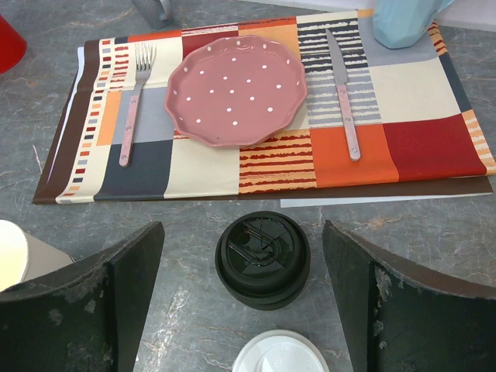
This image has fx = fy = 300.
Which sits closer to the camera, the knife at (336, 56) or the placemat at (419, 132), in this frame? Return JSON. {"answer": "placemat"}
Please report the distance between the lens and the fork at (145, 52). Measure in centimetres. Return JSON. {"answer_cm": 49.2}
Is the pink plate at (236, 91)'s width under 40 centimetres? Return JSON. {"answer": true}
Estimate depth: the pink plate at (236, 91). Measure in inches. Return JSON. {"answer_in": 16.8}
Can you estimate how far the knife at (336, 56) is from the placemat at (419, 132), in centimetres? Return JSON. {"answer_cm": 16.3}
